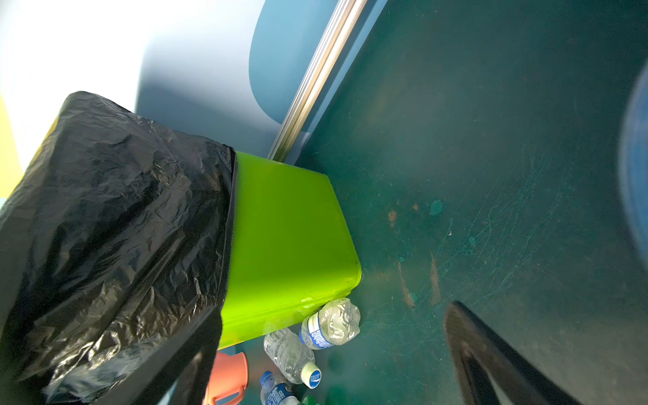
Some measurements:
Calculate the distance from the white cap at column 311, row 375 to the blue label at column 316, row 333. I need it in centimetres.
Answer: 9.1 centimetres
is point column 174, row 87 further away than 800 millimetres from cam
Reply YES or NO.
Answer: NO
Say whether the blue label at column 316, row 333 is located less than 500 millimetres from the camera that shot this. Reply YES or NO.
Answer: YES
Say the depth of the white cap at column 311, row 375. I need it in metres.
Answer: 0.394 metres
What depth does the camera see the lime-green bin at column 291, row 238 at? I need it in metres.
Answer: 0.327 metres
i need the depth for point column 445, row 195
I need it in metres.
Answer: 0.283 metres
